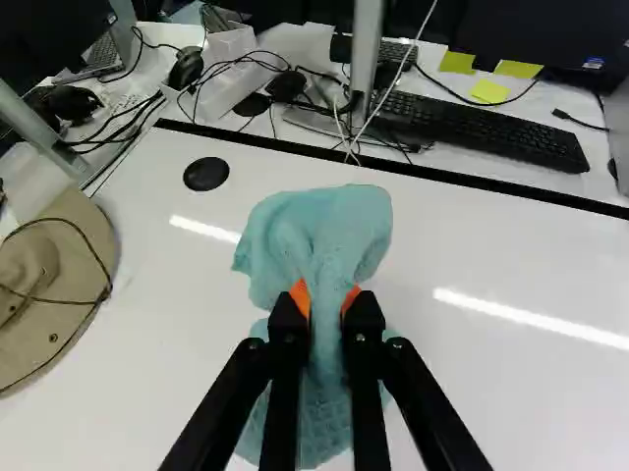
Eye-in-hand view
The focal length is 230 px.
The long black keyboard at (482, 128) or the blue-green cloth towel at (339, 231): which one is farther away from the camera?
the long black keyboard
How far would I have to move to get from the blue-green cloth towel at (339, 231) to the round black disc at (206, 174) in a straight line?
42.2 cm
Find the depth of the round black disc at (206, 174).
46.4 cm
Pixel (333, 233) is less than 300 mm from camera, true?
yes
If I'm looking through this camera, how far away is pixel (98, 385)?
30.3 cm
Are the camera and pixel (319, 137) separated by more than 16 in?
yes
